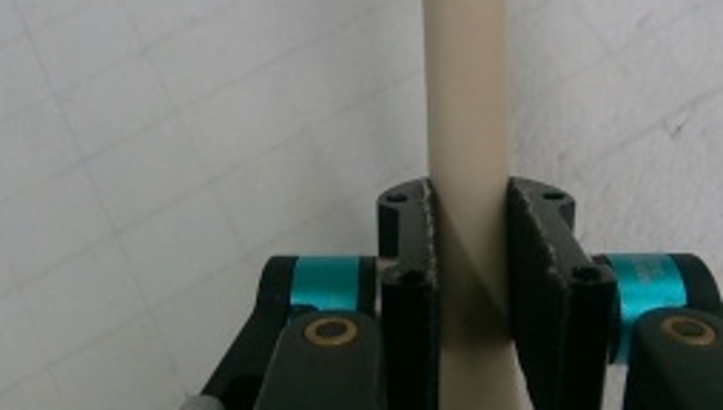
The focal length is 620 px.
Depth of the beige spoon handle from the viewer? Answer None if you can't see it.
9.8 cm

